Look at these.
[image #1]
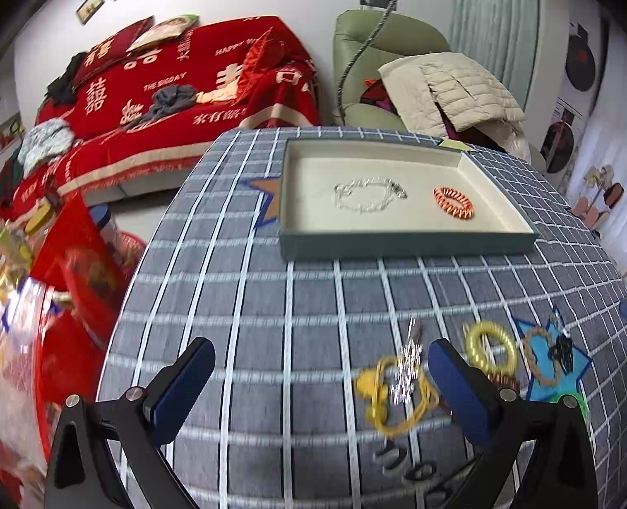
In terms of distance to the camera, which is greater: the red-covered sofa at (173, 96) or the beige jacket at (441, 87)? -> The red-covered sofa
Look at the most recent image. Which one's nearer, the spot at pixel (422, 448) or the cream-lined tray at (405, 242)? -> The spot at pixel (422, 448)
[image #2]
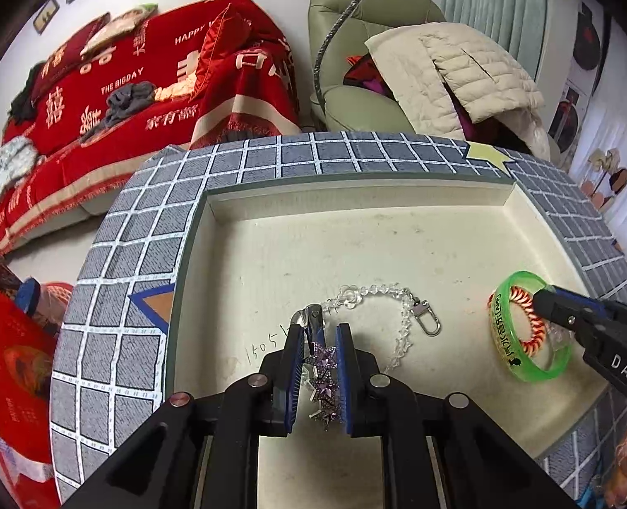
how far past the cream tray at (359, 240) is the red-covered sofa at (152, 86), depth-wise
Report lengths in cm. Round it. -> 67 cm
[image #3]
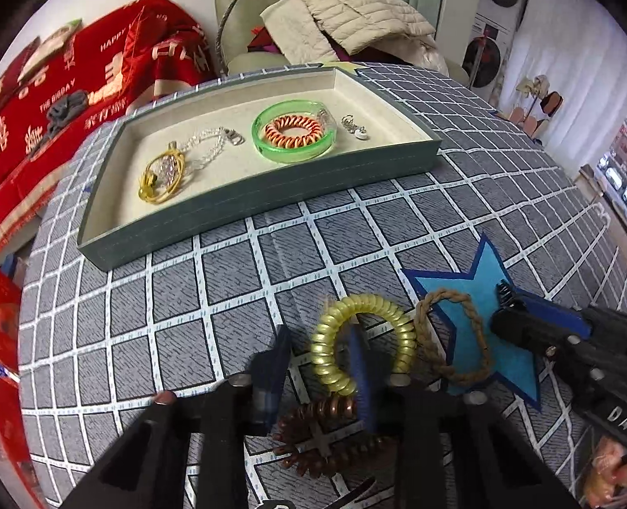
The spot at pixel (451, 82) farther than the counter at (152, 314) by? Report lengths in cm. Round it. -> 27 cm
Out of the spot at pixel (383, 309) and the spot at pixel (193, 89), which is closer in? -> The spot at pixel (383, 309)
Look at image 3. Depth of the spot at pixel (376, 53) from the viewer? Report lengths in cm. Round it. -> 55 cm
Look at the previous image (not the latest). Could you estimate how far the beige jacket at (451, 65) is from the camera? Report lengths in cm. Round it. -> 40 cm
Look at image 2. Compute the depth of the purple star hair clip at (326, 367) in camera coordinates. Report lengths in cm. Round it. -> 12 cm
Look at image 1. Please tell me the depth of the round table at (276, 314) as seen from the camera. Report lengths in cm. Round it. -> 19 cm
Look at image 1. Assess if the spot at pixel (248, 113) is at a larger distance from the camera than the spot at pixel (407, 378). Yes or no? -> Yes
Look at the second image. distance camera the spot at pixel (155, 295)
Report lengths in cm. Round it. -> 15 cm
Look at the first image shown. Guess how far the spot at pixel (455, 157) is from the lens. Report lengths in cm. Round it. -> 36 cm
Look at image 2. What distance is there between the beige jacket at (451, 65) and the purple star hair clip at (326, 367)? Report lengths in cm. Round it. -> 65 cm
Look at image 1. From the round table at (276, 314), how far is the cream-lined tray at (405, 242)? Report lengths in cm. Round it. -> 12 cm
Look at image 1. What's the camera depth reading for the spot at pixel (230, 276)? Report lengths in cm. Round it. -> 21 cm
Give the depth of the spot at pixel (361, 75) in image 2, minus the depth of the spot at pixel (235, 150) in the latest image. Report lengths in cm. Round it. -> 46 cm
